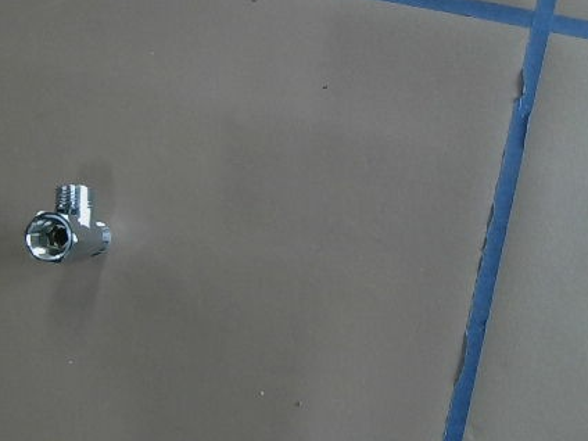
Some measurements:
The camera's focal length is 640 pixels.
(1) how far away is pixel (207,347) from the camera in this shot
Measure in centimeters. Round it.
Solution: Somewhere near 36 cm.
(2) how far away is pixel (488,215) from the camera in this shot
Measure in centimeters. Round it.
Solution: Somewhere near 35 cm.
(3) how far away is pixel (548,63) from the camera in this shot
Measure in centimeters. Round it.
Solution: Somewhere near 35 cm.
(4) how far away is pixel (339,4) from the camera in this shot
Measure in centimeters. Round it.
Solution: Somewhere near 36 cm.
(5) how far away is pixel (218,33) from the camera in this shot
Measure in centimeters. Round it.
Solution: Somewhere near 37 cm.
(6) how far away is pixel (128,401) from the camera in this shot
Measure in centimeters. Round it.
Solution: Somewhere near 36 cm.
